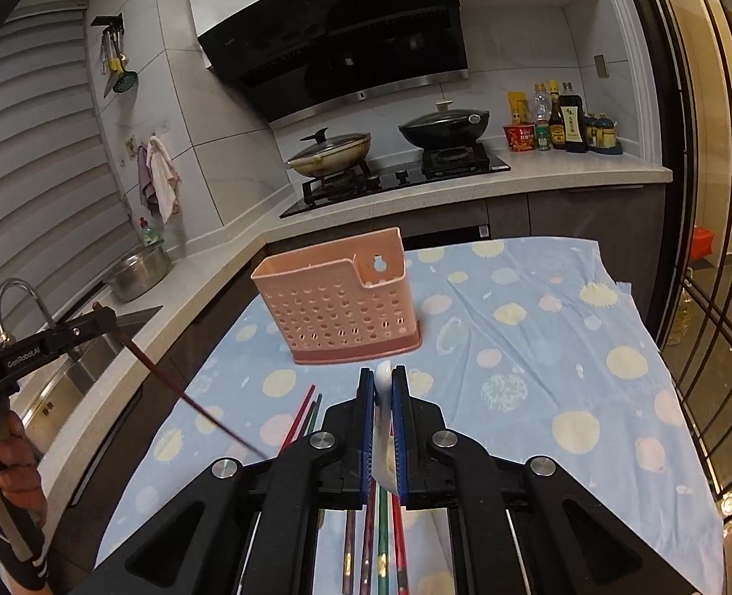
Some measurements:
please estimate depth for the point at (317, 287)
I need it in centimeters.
about 36.1 centimeters

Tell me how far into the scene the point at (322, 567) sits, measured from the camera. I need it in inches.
about 7.7 inches

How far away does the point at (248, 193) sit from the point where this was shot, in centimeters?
about 112.1 centimeters

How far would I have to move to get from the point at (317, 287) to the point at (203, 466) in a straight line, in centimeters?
about 27.1 centimeters

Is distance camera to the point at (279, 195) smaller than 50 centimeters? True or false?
false

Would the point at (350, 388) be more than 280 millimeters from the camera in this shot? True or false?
true

